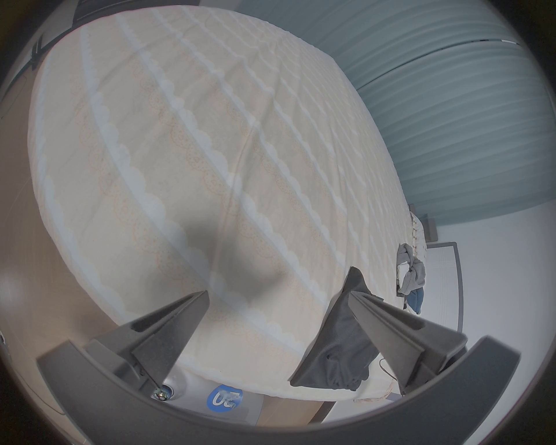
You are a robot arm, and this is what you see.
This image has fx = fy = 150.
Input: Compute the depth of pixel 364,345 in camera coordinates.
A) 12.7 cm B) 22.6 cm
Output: B
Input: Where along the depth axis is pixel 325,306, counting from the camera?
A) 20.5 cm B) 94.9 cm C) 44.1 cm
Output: A
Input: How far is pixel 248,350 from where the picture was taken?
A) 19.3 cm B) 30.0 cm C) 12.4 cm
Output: C
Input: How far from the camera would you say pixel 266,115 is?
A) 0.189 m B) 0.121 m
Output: A
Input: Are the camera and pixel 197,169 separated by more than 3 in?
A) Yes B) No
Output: A
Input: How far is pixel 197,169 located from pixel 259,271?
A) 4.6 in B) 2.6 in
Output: A
